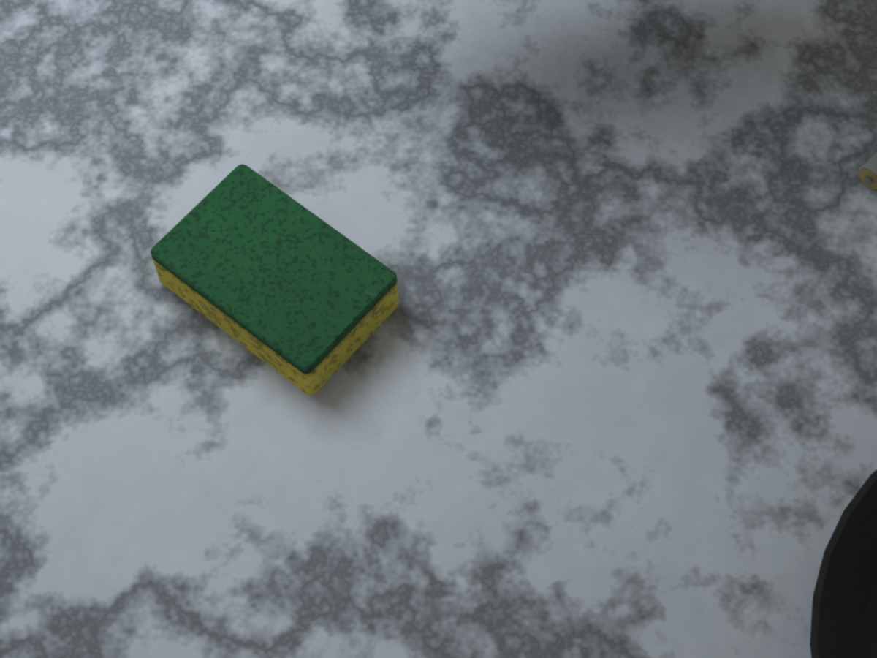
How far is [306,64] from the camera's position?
923 mm

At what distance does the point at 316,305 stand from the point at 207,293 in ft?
0.170

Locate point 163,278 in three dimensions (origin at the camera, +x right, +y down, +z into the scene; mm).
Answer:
(-133, -24, 854)

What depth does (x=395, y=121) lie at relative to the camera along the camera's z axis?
905 millimetres

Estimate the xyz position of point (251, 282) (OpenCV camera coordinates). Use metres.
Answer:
(-0.088, -0.022, 0.829)

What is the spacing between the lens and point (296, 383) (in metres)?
0.830

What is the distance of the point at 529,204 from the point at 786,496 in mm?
194

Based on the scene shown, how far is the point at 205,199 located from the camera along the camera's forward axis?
85.1cm

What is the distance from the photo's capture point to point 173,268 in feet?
2.734

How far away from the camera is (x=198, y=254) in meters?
0.837

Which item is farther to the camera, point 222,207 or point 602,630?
point 222,207

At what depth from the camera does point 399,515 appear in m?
0.804

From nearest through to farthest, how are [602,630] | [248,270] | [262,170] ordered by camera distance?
[602,630] < [248,270] < [262,170]

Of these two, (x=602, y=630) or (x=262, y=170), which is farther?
(x=262, y=170)

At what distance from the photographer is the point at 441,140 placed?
900 mm

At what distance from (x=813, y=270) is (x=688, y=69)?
0.434 ft

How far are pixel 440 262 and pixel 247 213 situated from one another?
9.7 centimetres

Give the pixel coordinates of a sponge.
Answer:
[276,278]
